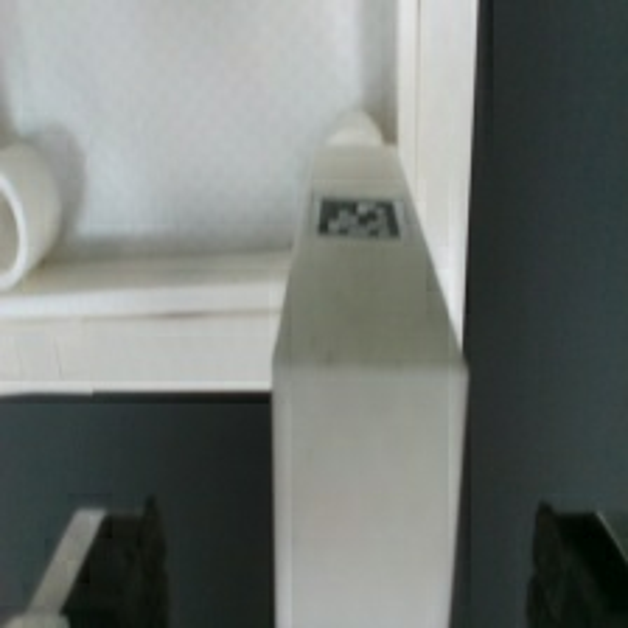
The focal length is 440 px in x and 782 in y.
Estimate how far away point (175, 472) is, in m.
0.257
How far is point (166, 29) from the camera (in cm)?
20.1
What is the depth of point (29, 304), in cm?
20.8
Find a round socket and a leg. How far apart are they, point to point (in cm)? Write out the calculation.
Round socket: at (29, 211), depth ~ 20.6 cm
Leg: at (365, 365), depth ~ 7.1 cm
Offset across the image ~ 14.5 cm
Depth offset = 20.6 - 7.1 = 13.5 cm
Total distance = sqrt(offset across the image**2 + depth offset**2) = sqrt(14.5**2 + 13.5**2) = 19.8 cm
